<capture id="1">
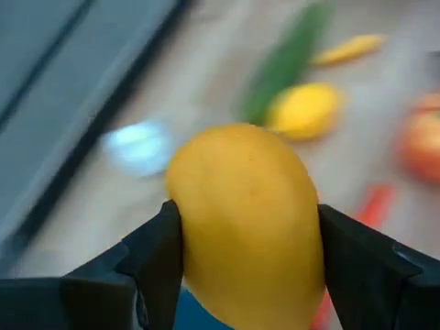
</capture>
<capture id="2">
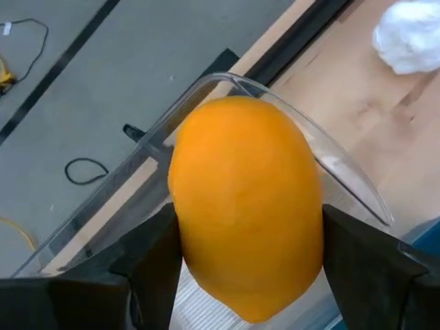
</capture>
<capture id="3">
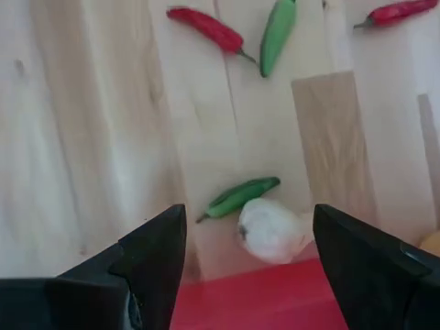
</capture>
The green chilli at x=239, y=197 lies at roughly 7.8 inches from the camera.
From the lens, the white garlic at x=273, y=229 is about 6.9 inches away.
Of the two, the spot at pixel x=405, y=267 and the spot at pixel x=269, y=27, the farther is the spot at pixel x=269, y=27.
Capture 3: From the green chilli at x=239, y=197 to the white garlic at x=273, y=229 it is 1.4 inches.
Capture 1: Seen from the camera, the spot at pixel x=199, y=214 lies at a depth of 3.8 inches.
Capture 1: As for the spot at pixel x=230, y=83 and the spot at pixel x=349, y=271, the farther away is the spot at pixel x=230, y=83.
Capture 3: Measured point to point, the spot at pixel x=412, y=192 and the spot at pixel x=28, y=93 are 11.1 inches apart.
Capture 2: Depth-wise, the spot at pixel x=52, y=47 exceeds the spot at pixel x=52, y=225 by 8.7 inches.
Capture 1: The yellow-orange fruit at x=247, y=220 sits 3.6 inches from the camera.
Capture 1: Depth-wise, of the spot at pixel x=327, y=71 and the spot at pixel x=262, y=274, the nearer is the spot at pixel x=262, y=274.
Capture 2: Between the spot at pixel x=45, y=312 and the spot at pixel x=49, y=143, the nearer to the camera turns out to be the spot at pixel x=45, y=312.
